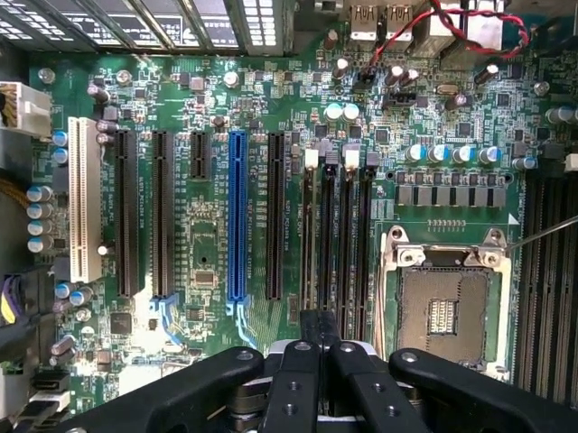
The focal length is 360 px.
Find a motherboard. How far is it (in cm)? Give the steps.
Position in the image: (233, 194)
Edges: (35, 234), (523, 210)
Size in pixels = √((523 − 35)² + (234 − 210)²) = 489 px
Physical size ≈ 26.6 cm
Distance = focal length × physical size / size in pixels = 360 × 26.6 / 489 = 19.6 cm
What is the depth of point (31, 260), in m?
0.194
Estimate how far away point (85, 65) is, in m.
0.189
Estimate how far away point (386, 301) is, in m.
0.200
